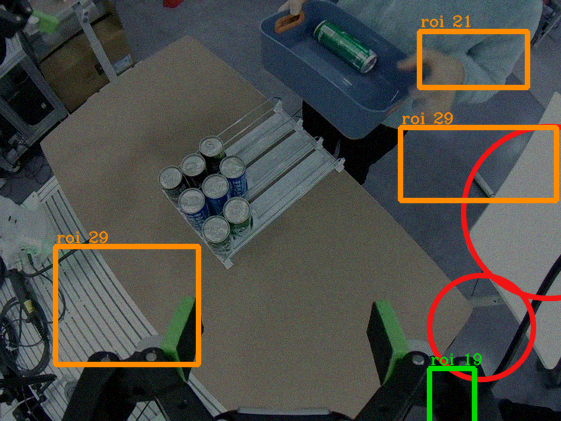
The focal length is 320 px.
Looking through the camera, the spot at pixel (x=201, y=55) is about 0.87 m away.
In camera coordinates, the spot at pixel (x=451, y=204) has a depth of 1.78 m.
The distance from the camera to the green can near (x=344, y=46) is 0.60 m.
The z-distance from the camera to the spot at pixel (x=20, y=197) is 1.57 m.
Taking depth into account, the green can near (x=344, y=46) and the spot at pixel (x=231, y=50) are 1.62 m apart.
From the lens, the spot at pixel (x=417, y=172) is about 1.82 m away.
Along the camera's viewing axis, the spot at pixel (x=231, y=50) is 1.93 m out.
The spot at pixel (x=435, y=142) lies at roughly 1.89 m from the camera.
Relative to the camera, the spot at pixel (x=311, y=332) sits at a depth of 0.66 m.
